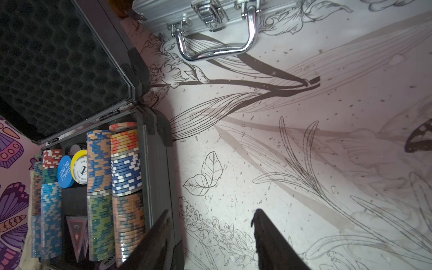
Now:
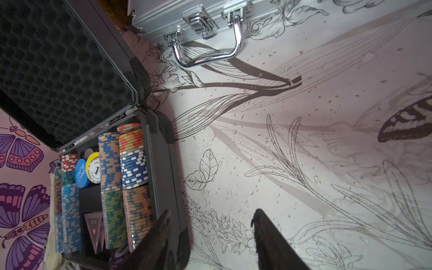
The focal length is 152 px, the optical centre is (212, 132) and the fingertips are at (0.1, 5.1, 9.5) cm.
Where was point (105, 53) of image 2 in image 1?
[100, 41]
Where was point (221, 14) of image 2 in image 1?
[234, 4]
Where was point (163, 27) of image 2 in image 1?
[167, 15]
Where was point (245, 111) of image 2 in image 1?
[255, 112]
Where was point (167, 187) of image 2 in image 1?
[164, 193]
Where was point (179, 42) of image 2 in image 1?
[184, 33]
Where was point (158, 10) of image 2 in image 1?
out of view
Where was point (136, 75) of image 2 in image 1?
[135, 69]
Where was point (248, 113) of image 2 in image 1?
[258, 114]
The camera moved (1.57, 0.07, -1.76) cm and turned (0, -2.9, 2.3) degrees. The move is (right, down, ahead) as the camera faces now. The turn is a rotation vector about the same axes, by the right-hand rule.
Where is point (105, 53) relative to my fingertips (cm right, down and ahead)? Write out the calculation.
In image 1: (100, 41)
Lens distortion: small
Corrected for the turn = (100, 41) rotated by (0, 2.9, -2.3) degrees = (108, 48)
Disparity in y = 48 - 53 = -5 px, too small to triangulate
Estimated depth: about 17.4 cm
Right of the camera: about -12.3 cm
Down from the camera: about -8.5 cm
From the fingertips = (right, down, depth) - fingertips = (-12.3, -8.5, 17.4) - (0.1, 5.1, 9.5) = (-12.4, -13.6, 7.9) cm
Would closing now pinch that exact spot? no
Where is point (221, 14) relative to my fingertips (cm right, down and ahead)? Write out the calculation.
In image 1: (234, 4)
Lens distortion: small
Corrected for the turn = (234, 4) rotated by (0, 2.9, -2.3) degrees = (237, 2)
Disparity in x = 237 - 221 = 16 px
Pixels from centre = 237 - 212 = 25 px
Depth = (focal length * move right - pixels from centre * move ahead) / disparity = (152 * 1.57 - 25 * (-1.76)) / 16 = (238.64 - (-44)) / 16 = 282.64 / 16 = 17.7 cm
Right of the camera: about 1.1 cm
Down from the camera: about -12.8 cm
From the fingertips = (right, down, depth) - fingertips = (1.1, -12.8, 17.7) - (0.1, 5.1, 9.5) = (1.0, -17.9, 8.2) cm
Would closing now pinch that exact spot? no
